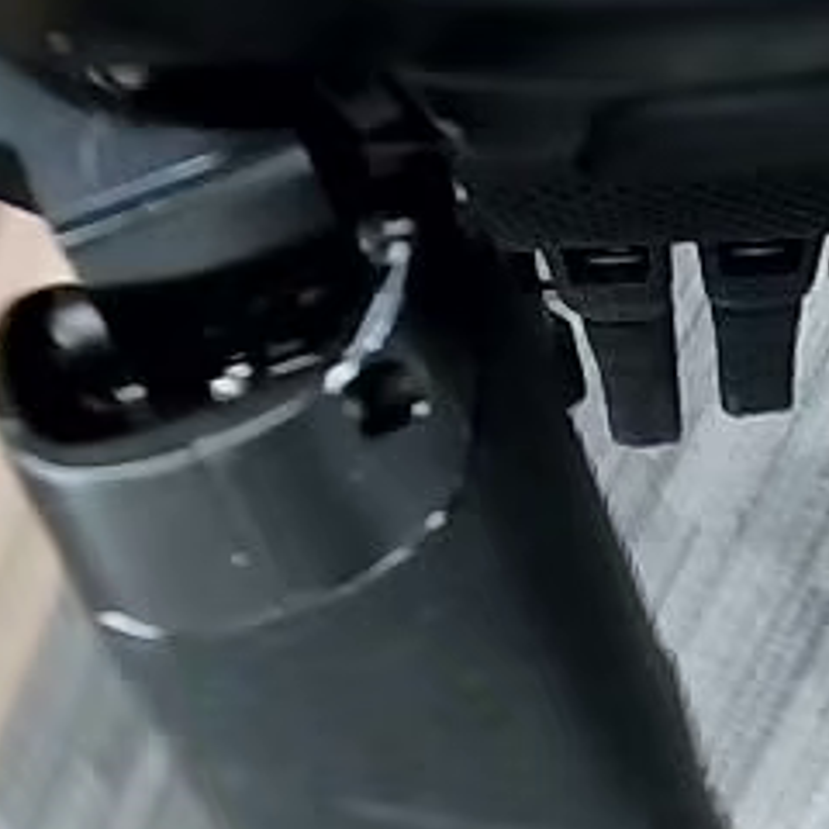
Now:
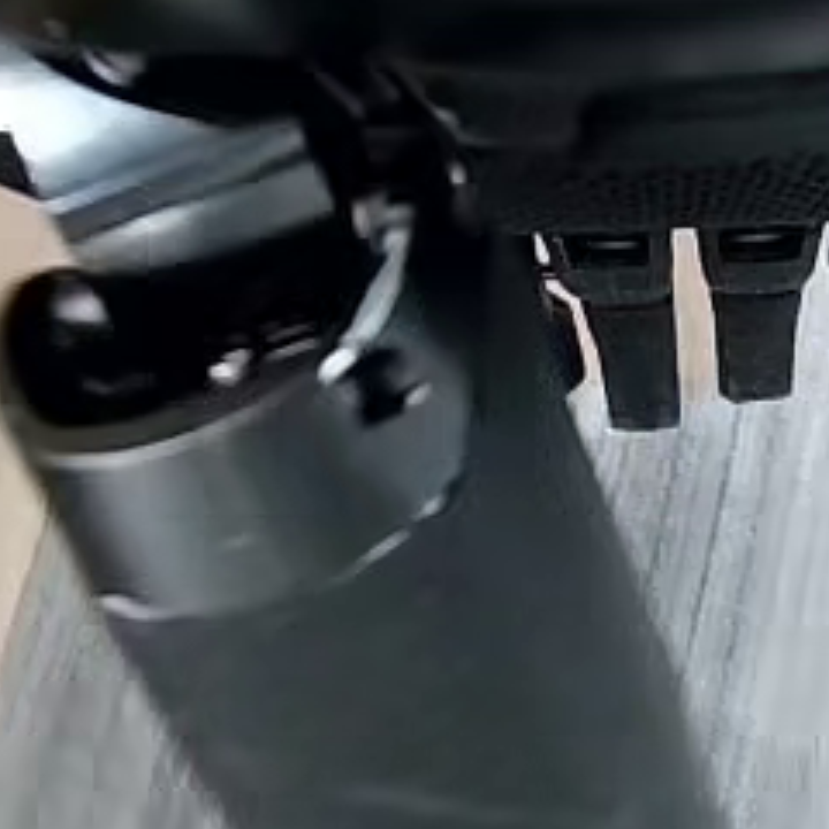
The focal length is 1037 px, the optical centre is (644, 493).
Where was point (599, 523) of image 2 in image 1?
on the gripper
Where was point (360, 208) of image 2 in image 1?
on the gripper
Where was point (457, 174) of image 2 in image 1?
on the gripper
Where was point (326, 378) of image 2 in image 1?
moved
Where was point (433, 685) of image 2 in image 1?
on the gripper
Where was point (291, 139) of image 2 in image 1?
on the gripper
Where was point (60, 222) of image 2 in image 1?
on the gripper
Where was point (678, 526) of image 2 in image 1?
out of view
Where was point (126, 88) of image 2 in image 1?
on the gripper
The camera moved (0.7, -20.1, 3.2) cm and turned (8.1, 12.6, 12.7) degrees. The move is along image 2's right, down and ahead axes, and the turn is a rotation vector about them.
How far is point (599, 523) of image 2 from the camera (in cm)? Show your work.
In image 1: it moves with the camera, so can't triangulate
Depth by eye ≈ 9.4 cm
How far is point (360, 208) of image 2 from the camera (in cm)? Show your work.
In image 1: it moves with the camera, so can't triangulate
Depth by eye ≈ 6.6 cm
